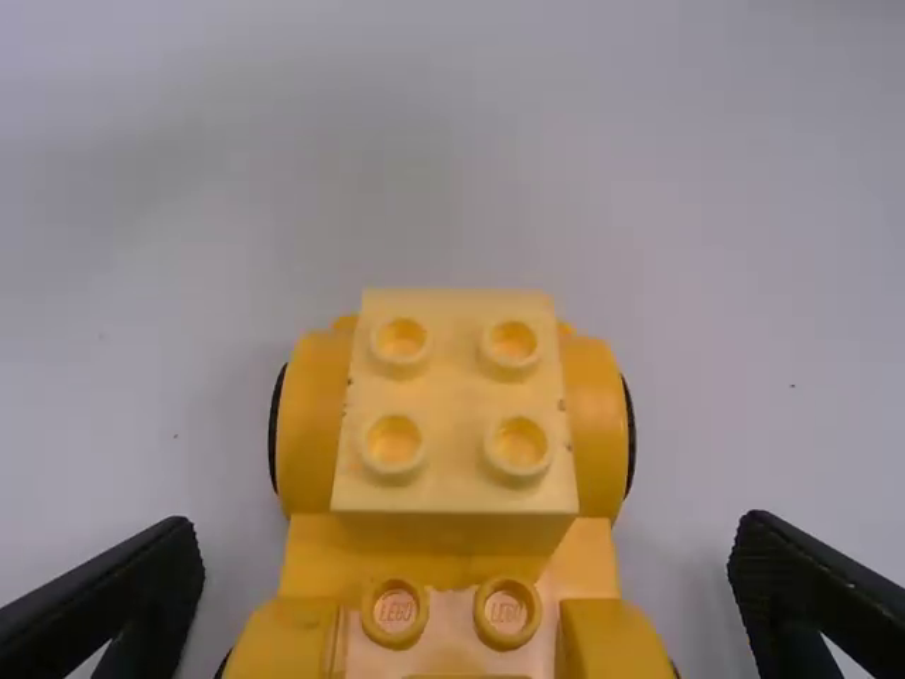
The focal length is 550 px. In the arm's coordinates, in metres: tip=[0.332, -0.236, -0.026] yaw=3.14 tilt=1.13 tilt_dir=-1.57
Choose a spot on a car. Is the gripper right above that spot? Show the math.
Car: pixel (450, 535)
Going straight down, the gripper lands at: (467, 545)
Gap right in the picture ≈ -0.002 m
Gap up in the picture ≈ -0.005 m
Picture right, in the arm's axes = (cos(yaw), sin(yaw)) = (cos(3.14), sin(3.14)) = (-1.000, 0.002)
Picture up, in the arm's axes = (-sin(yaw), cos(yaw)) = (-0.002, -1.000)
Move = gap right * picture right + gap up * picture up = -0.002 * (-1.000, 0.002) + (-0.005) * (-0.002, -1.000) = (0.002, 0.005) m
Goal = tip + move = (0.332, -0.236) + (0.002, 0.005) = (0.334, -0.231) m
Length of the move = sqrt(0.002^2 + 0.005^2) = 0.005 m
Lined up (within 0.02 m)? 0.005 < 0.02, so yes
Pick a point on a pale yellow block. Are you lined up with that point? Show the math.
Pale yellow block: pixel (456, 403)
Going straight down, the gripper lands at: (467, 545)
Gap right in the picture ≈ -0.001 m
Gap up in the picture ≈ 0.011 m
Picture right, in the arm's axes = (cos(yaw), sin(yaw)) = (cos(3.14), sin(3.14)) = (-1.000, 0.002)
Picture up, in the arm's axes = (-sin(yaw), cos(yaw)) = (-0.002, -1.000)
Move = gap right * picture right + gap up * picture up = -0.001 * (-1.000, 0.002) + 0.011 * (-0.002, -1.000) = (0.001, -0.011) m
Goal = tip + move = (0.332, -0.236) + (0.001, -0.011) = (0.333, -0.247) m
Length of the move = sqrt(0.001^2 + (-0.011)^2) = 0.011 m
Lined up (within 0.02 m)? 0.011 < 0.02, so yes
